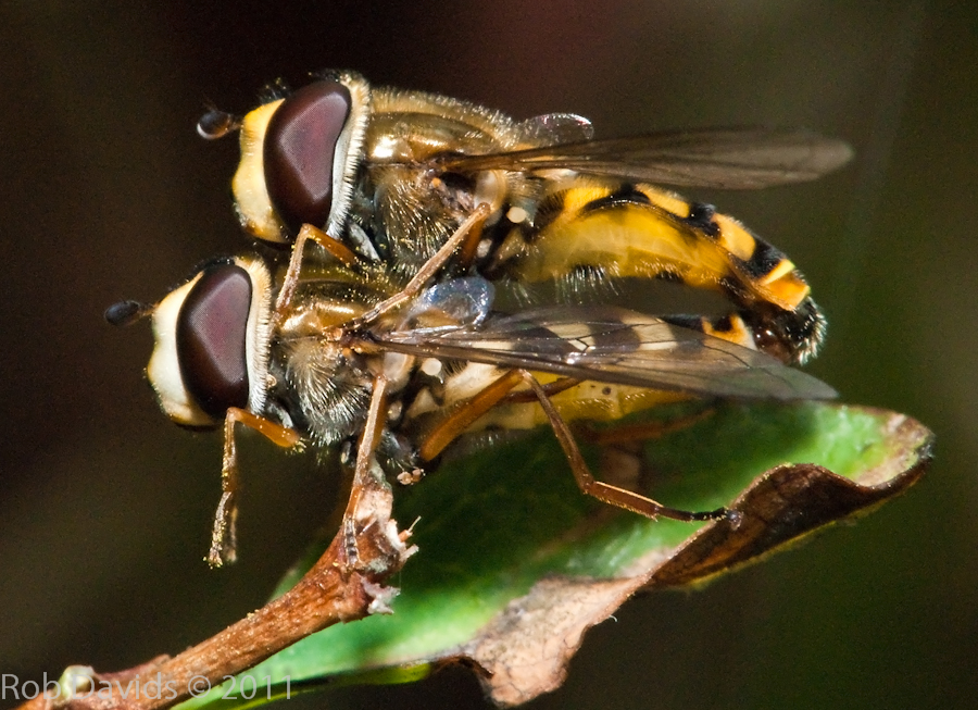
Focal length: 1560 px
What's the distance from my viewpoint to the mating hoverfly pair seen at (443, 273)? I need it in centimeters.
roughly 2.4 centimeters
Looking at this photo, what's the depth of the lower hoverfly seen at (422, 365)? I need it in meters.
roughly 0.024 meters
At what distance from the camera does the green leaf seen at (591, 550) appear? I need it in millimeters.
roughly 23 millimeters
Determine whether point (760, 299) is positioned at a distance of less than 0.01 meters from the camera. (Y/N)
N
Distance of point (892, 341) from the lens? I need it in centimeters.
roughly 2.9 centimeters
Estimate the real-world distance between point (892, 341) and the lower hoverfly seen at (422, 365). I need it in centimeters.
roughly 1.0 centimeters
